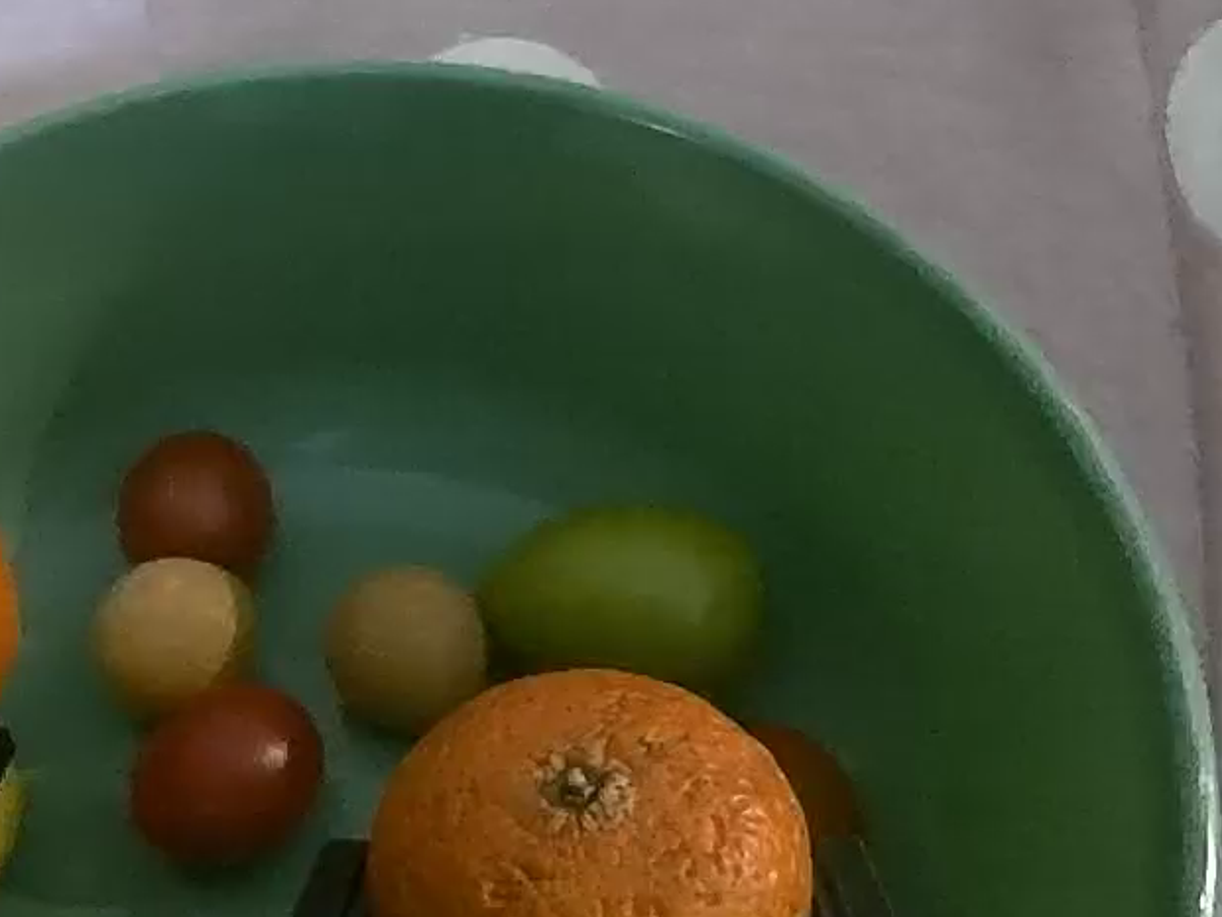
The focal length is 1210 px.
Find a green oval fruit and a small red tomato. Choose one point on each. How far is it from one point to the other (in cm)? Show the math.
Green oval fruit: at (650, 589), depth ≈ 17.9 cm
Small red tomato: at (233, 768), depth ≈ 16.7 cm
Gap across the image ≈ 6.5 cm
Depth gap = 17.9 - 16.7 = 1.2 cm
Distance = √(gap across the image² + depth gap²) = √(6.5² + 1.2²) = 6.6 cm
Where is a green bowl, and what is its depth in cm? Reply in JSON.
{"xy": [475, 305], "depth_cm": 19.3}
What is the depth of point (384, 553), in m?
0.205
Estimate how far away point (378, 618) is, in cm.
18.1
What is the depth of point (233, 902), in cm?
17.5
